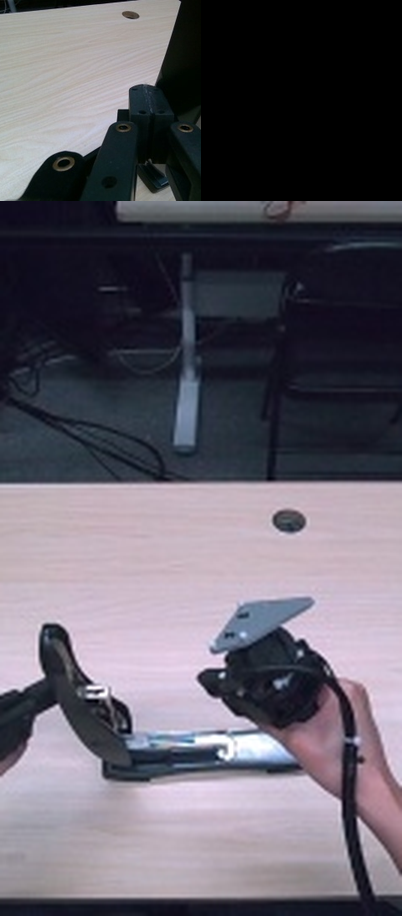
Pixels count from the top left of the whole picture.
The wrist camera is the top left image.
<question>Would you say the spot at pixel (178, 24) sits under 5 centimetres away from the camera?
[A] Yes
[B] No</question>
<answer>[B] No</answer>
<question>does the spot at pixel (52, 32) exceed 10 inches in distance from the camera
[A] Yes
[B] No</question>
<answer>[A] Yes</answer>
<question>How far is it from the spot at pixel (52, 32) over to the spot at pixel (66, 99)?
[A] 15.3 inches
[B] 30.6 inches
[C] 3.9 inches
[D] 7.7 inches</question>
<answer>[D] 7.7 inches</answer>
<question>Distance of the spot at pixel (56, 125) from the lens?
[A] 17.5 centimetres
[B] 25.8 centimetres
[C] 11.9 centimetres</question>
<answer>[B] 25.8 centimetres</answer>
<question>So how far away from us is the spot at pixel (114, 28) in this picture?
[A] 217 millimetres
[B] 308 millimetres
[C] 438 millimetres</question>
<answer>[C] 438 millimetres</answer>
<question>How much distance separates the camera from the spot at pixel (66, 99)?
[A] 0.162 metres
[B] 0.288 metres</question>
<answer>[B] 0.288 metres</answer>
